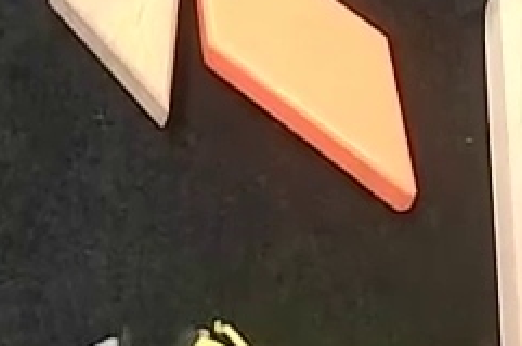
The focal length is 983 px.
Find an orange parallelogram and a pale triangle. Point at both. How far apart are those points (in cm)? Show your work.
Orange parallelogram: pixel (304, 74), depth: about 18.4 cm
Pale triangle: pixel (128, 9), depth: about 18.9 cm
Difference in the image plane: about 3.6 cm
Depth difference = 18.9 - 18.4 = 0.5 cm
Distance = sqrt(difference in the image plane^2 + depth difference^2) = sqrt(3.6^2 + 0.5^2) = 3.6 cm
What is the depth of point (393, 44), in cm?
19.9
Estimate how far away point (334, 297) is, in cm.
17.7
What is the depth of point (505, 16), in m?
0.198
